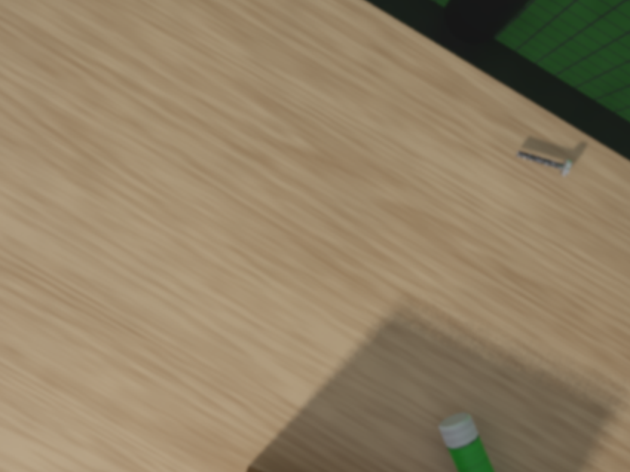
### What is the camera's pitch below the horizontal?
Around 88°.

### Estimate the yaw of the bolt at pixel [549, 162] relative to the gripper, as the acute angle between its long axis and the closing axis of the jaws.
Around 17°.

